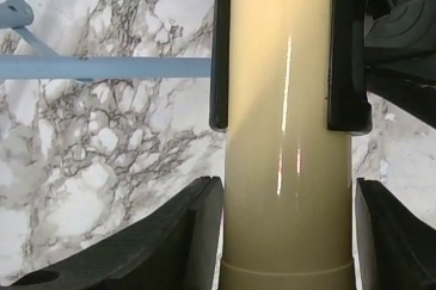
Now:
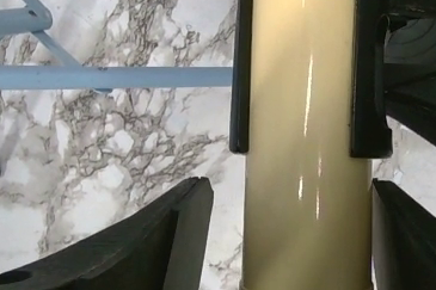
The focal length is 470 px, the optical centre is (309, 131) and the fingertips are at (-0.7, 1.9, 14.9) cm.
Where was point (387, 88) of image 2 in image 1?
[369, 64]
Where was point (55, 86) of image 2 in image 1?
[37, 75]
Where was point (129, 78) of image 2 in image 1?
[112, 68]
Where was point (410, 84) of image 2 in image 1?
[392, 62]
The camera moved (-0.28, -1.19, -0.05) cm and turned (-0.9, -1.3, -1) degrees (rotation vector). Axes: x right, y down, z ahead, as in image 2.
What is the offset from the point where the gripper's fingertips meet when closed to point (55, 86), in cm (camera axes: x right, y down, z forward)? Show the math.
Match in image 1: (37, 75)
Lens distortion: small
With the camera's turn undone = (37, 75) rotated by (0.9, 1.3, 1) degrees = (52, 64)
Disparity in y = 64 - 86 = -22 px
Pixels from centre = 64 - 131 = -67 px
Depth = (focal length × move down - pixels from centre × move ahead) / disparity = (470 × (-1.19) - (-67) × (-0.05)) / (-22) = (-559.3 - 3.35) / (-22) = -562.65 / (-22) = 25.6 cm
Right of the camera = (x - centre x) × depth / focal length = (55 - 309) × 25.6 / 470 = -13.8 cm
Down from the camera = (y - centre y) × depth / focal length = (86 - 131) × 25.6 / 470 = -2.5 cm
From the fingertips = (right, down, depth) - fingertips = (-13.8, -2.5, 25.6) - (-0.7, 1.9, 14.9) = (-13.1, -4.4, 10.7) cm
Is that point where the fingertips would close? no
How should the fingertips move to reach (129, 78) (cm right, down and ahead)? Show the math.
Match in image 1: (112, 68)
Lens distortion: small
With the camera's turn undone = (112, 68) rotated by (0.9, 1.3, 1) degrees = (125, 58)
Disparity in y = 58 - 78 = -20 px
Pixels from centre = 58 - 131 = -73 px
Depth = (focal length × move down - pixels from centre × move ahead) / disparity = (470 × (-1.19) - (-73) × (-0.05)) / (-20) = (-559.3 - 3.65) / (-20) = -562.95 / (-20) = 28.1 cm
Right of the camera = (x - centre x) × depth / focal length = (129 - 309) × 28.1 / 470 = -10.8 cm
Down from the camera = (y - centre y) × depth / focal length = (78 - 131) × 28.1 / 470 = -3.2 cm
From the fingertips = (right, down, depth) - fingertips = (-10.8, -3.2, 28.1) - (-0.7, 1.9, 14.9) = (-10.1, -5.1, 13.2) cm
Is that point where the fingertips would close? no
